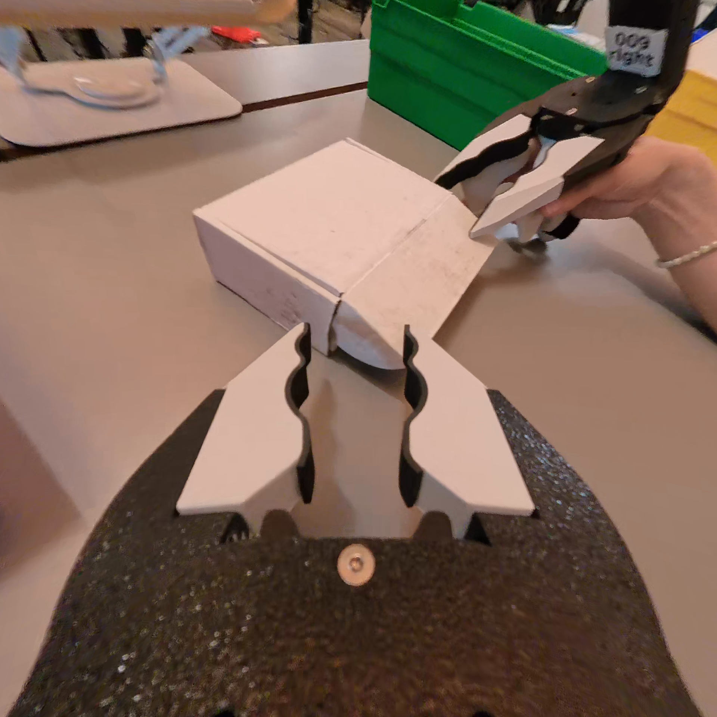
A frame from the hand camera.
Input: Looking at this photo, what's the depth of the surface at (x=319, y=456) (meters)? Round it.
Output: 0.17 m
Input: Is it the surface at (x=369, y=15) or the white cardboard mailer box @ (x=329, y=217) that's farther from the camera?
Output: the surface at (x=369, y=15)
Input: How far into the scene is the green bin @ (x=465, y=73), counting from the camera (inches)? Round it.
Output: 14 in
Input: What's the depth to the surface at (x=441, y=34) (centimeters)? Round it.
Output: 34 cm
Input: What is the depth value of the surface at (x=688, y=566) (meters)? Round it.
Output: 0.17 m
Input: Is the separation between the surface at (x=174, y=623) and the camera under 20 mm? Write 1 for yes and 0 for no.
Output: 0
